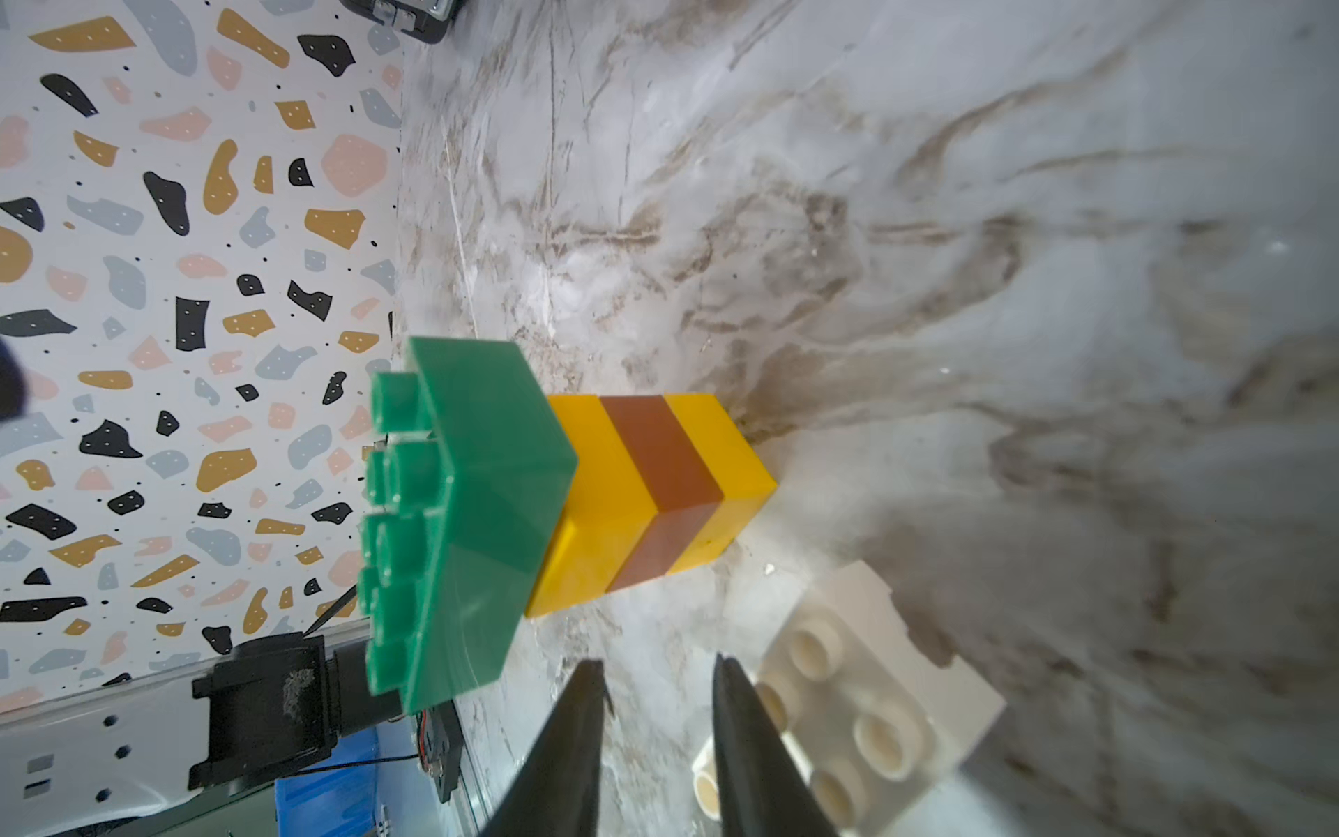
To grasp the green brick located at (471, 472), the gripper must open about 2.9 centimeters.
Taking its longest dimension, the green brick located at (471, 472) measures about 6.2 centimeters.
